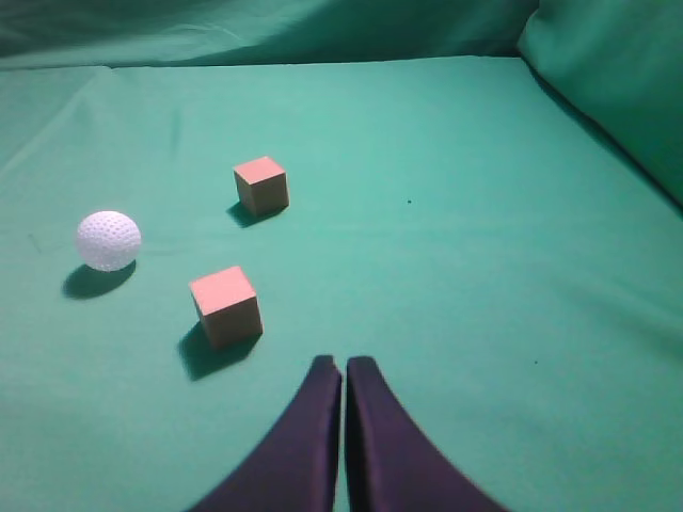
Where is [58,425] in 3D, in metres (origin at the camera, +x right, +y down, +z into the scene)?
(-0.145, 0.096, 0.269)

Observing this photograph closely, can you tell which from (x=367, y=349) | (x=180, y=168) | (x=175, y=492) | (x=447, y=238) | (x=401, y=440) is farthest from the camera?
(x=180, y=168)

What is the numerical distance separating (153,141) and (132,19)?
23.3 centimetres

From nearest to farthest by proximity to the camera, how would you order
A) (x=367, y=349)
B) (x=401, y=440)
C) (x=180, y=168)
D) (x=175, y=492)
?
(x=401, y=440), (x=175, y=492), (x=367, y=349), (x=180, y=168)

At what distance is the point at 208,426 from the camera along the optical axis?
26.6 centimetres

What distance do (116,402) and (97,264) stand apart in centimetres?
10.3

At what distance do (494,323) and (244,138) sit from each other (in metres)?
0.323

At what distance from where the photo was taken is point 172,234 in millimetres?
400

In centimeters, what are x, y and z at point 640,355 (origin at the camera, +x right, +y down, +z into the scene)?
(16.8, 6.8, 29.9)

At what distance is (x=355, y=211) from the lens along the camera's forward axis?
422 mm

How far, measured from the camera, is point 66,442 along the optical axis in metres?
0.261

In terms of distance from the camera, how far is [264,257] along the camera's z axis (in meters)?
0.376

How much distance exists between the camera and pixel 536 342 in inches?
12.17

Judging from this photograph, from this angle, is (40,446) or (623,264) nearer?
(40,446)

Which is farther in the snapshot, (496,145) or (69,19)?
(69,19)

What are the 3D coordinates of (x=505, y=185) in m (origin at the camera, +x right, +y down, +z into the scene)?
(0.138, -0.044, 0.450)

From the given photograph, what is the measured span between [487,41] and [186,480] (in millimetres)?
647

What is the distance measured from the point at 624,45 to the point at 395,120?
22.1 centimetres

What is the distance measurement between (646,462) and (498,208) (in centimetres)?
21.7

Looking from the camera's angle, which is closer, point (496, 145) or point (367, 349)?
point (367, 349)

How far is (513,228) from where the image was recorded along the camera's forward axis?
0.400 metres

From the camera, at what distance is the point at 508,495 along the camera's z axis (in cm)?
23.8

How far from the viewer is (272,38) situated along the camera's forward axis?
0.684m
